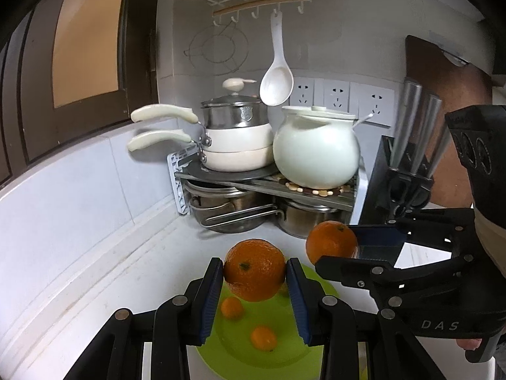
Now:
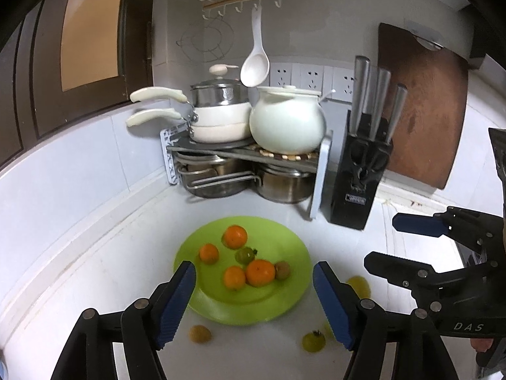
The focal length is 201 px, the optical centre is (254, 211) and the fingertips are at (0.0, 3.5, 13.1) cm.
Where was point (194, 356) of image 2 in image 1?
out of view
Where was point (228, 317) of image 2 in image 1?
out of view
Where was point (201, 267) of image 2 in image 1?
[224, 323]
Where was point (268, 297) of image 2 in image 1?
[301, 357]
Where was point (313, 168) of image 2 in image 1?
[346, 206]
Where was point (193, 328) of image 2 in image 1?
out of view
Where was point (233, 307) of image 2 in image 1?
[263, 370]
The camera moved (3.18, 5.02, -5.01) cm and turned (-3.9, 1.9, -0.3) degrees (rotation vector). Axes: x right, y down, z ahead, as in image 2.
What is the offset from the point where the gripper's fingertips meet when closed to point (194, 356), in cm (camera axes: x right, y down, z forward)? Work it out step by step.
In image 1: out of view, so can't triangulate
Depth ≈ 19.9 cm
Right of the camera ≈ -7.6 cm
Down from the camera ≈ 18.3 cm
Offset = (right, down, depth) - fingertips = (-7.6, 18.3, 19.9) - (0.0, 3.5, 13.1) = (-7.6, 14.8, 6.8) cm
Would the fingertips close on that exact spot? no
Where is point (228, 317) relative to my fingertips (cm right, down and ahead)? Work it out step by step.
In image 1: out of view, so can't triangulate
Depth ≈ 23.3 cm
Right of the camera ≈ -3.4 cm
Down from the camera ≈ 13.7 cm
Offset = (right, down, depth) - fingertips = (-3.4, 13.7, 23.3) - (0.0, 3.5, 13.1) = (-3.4, 10.2, 10.2) cm
Would the fingertips close on that exact spot? no
